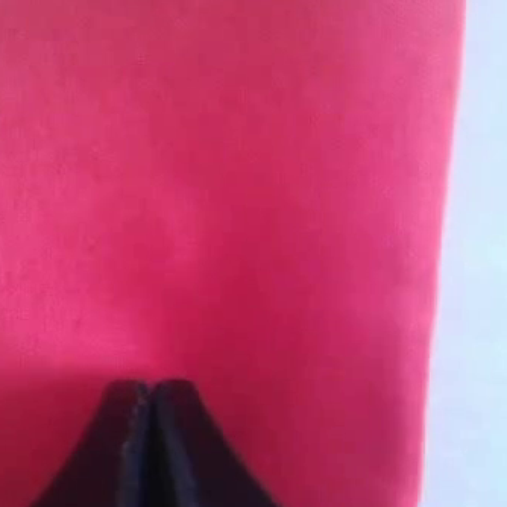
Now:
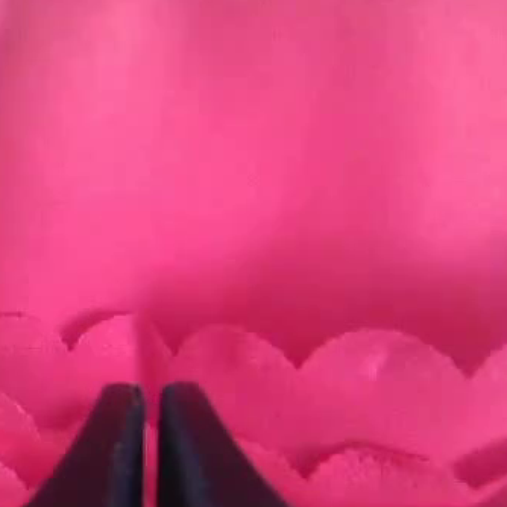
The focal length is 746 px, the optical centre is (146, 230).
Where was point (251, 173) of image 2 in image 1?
[85, 294]
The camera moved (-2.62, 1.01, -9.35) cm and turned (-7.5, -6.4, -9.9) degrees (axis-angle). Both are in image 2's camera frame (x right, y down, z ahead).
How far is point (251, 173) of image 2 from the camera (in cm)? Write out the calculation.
Same point in image 1: (85, 294)
Lens distortion: small
Corrected for the turn = (85, 294) rotated by (7.5, 6.4, 9.9) degrees = (167, 192)
Parallax in x = 167 − 251 = -84 px
Pixels from centre = 167 − 146 = 21 px
Depth = (focal length × move right − pixels from centre × move ahead) / parallax = (746 × (-2.62) − 21 × (-9.35)) / (-84) = (-1954.52 − (-196.35)) / (-84) = -1758.17 / (-84) = 20.9 cm
